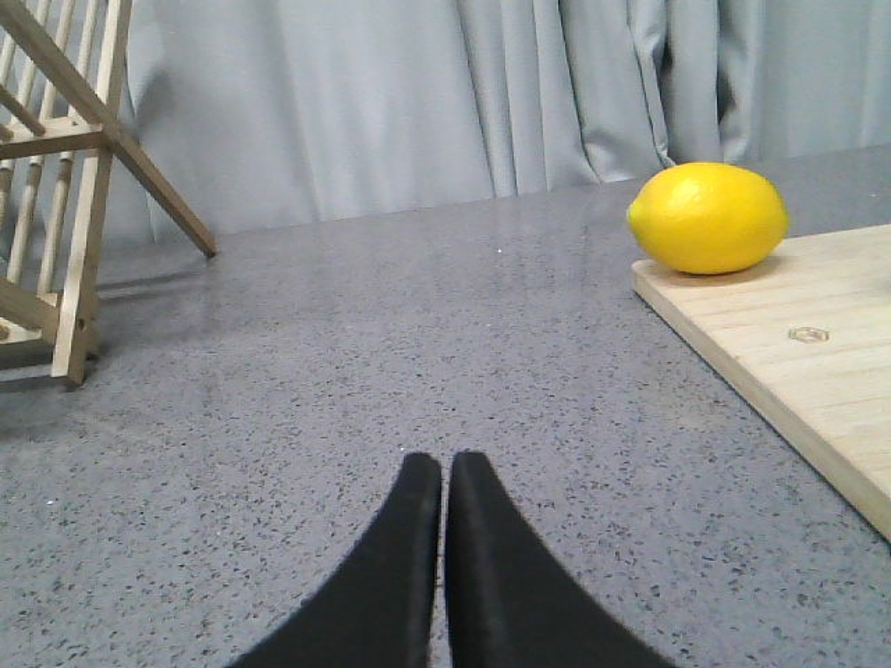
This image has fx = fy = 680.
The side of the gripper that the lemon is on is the right.
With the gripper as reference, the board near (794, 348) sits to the right.
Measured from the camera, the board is 31.1 cm away.
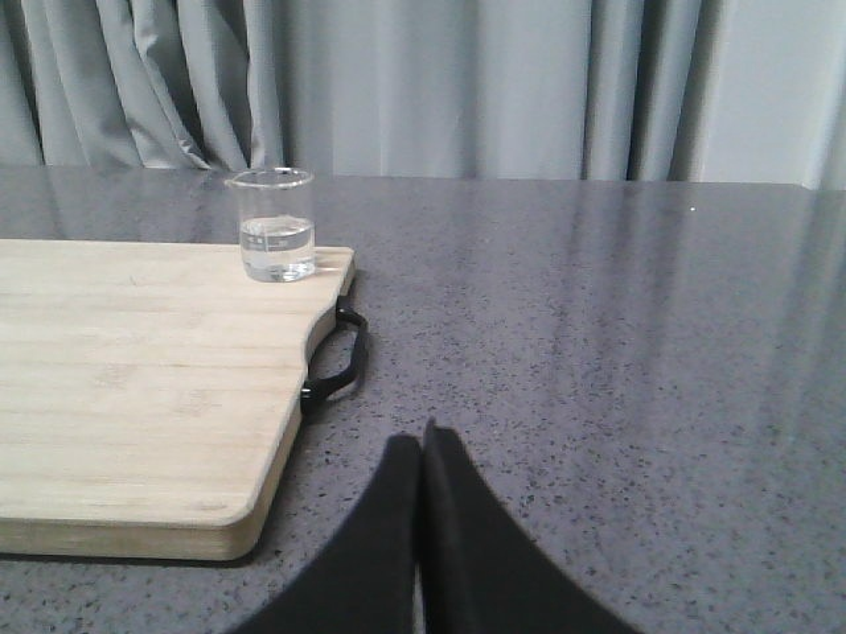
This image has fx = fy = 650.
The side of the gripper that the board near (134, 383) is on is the left.
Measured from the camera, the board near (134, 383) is 27.9 cm away.
